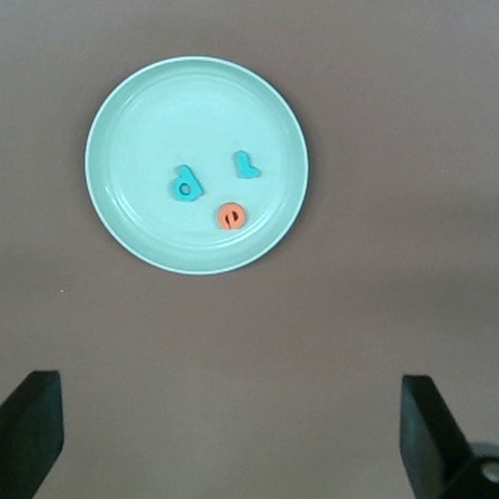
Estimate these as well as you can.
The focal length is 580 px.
[request] left shift needed to align gripper with the blue plate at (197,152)?
[reply] Yes.
[request] Wrist camera view: which way, up or down, to aim the gripper at the blue plate?
[reply] Up in the wrist-cam view.
[request] How much reach is still needed along the approach axis to get level with the blue plate? No need to be exact.
[reply] 15 inches in the pointing direction.
